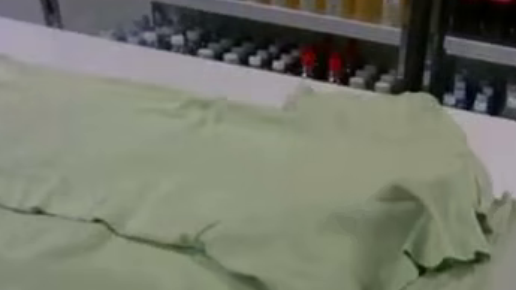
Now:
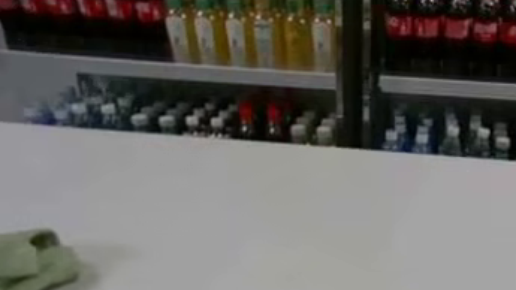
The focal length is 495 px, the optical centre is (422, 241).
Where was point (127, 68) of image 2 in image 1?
[199, 1]
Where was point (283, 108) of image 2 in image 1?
[344, 59]
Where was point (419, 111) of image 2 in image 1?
[480, 78]
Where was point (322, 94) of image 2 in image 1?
[385, 50]
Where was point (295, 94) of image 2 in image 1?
[358, 47]
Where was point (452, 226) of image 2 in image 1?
[499, 187]
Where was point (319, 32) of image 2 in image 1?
out of view
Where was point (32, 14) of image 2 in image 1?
out of view
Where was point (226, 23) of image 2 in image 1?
out of view
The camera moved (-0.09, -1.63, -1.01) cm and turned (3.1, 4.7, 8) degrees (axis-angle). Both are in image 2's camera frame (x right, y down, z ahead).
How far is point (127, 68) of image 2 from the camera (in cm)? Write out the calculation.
In image 1: (199, 1)
Lens distortion: small
Without the rotation = (199, 1) rotated by (-3.1, -4.7, -8) degrees = (124, 60)
Shift in y = 60 - 68 = -8 px, too small to triangulate
Depth ≈ 121.5 cm
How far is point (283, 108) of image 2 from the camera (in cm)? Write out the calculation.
In image 1: (344, 59)
Lens distortion: small
Without the rotation = (344, 59) rotated by (-3.1, -4.7, -8) degrees = (281, 101)
Shift in y = 101 - 108 = -7 px, too small to triangulate
Depth ≈ 134.9 cm
